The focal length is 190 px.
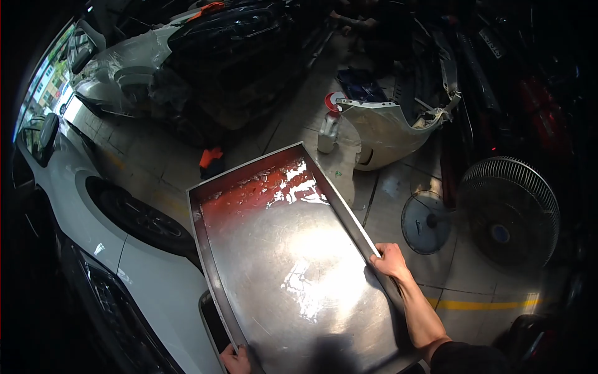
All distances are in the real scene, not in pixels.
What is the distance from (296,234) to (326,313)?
271mm

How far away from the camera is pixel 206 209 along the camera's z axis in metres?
0.64

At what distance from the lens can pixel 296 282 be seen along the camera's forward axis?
52.1 centimetres

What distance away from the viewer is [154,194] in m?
1.25

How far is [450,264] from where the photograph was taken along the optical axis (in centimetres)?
105.1

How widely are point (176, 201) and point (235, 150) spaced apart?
61.0 centimetres

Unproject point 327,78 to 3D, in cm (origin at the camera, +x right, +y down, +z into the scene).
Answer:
(19.4, -96.1, 156.8)

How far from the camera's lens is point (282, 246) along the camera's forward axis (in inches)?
22.91

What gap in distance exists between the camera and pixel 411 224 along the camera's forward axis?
1152 millimetres

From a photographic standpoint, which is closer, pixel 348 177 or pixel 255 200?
pixel 255 200

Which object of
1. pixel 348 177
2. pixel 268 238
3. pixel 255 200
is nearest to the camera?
pixel 268 238

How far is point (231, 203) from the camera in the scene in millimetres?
659

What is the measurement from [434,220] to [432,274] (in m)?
0.41

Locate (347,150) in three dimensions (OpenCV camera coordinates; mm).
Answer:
(293, -236, 1335)

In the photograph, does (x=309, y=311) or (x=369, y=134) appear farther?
(x=369, y=134)

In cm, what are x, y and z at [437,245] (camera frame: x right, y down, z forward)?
(94.3, 44.3, 108.9)

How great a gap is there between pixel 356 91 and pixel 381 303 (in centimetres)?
153.6

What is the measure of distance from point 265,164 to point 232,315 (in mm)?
543

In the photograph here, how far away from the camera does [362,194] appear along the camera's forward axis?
123.8cm

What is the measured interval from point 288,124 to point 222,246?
1049mm

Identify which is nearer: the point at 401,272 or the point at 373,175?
the point at 401,272

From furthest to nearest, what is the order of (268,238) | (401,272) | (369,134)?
1. (369,134)
2. (268,238)
3. (401,272)

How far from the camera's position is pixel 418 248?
3.616 ft
